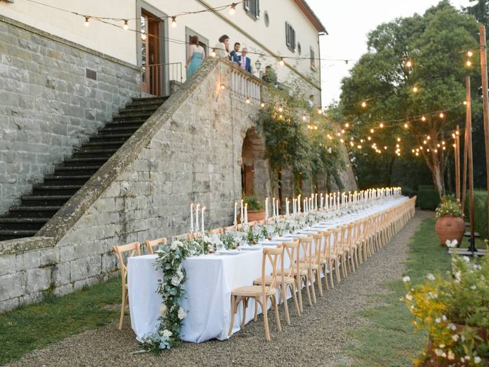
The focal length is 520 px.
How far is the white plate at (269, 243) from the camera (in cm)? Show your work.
Endpoints: (260, 243), (279, 243)
Physical size ≈ 25.5 cm
Size in the image = 279 - 260 = 19 px
Depth = focal length × physical size / size in the image = 520 × 25.5 / 19 = 697.9 cm
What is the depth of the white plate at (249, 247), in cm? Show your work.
Endpoints: (239, 248), (262, 246)
Physical size ≈ 28.3 cm
Size in the image = √((262 - 239)² + (248 - 246)²) = 23 px
Depth = focal length × physical size / size in the image = 520 × 28.3 / 23 = 639.8 cm
